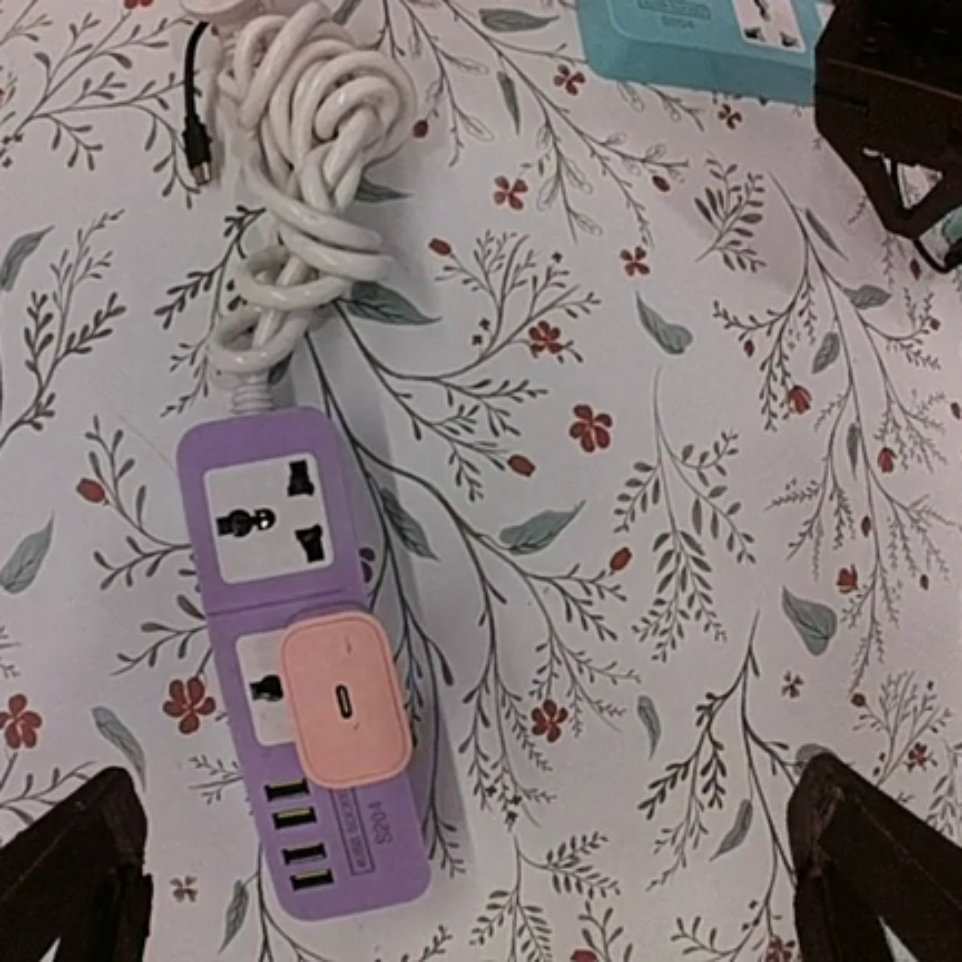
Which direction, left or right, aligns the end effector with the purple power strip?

left

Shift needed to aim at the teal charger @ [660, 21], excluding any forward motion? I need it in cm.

right by 8.2 / up by 12.1

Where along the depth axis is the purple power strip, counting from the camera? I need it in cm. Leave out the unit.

21.6

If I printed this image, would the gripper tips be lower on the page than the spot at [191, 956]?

no

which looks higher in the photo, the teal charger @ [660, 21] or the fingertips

the teal charger @ [660, 21]

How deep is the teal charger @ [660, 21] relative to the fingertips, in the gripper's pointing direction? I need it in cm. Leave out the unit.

24.9

